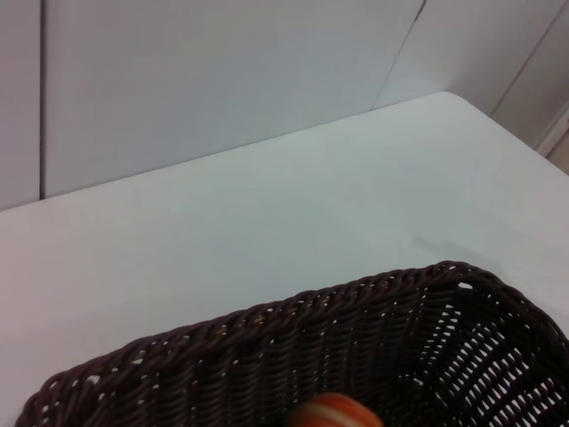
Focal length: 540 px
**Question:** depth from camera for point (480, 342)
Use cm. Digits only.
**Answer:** 35

